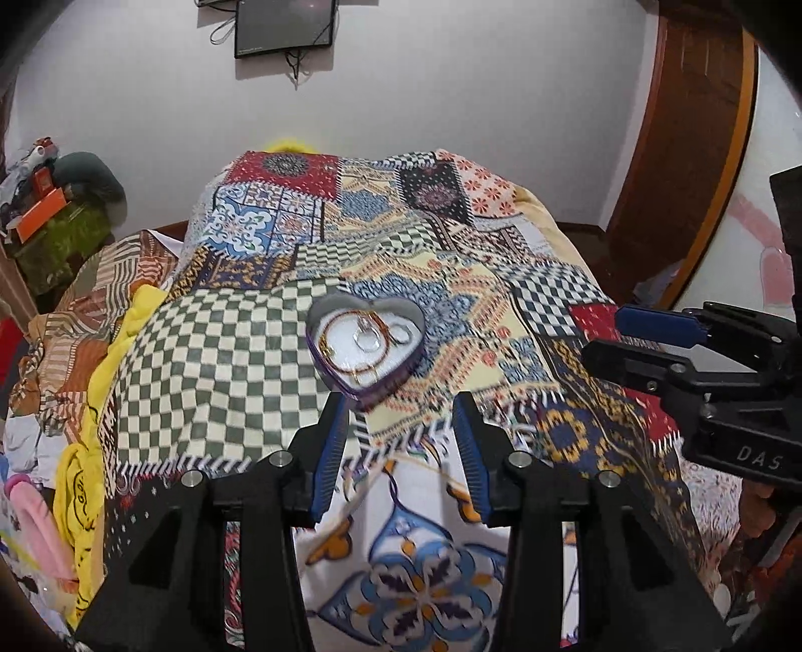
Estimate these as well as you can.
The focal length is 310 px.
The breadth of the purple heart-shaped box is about eighty-nine millimetres.
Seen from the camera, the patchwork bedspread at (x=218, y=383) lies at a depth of two hundred eighteen millimetres.
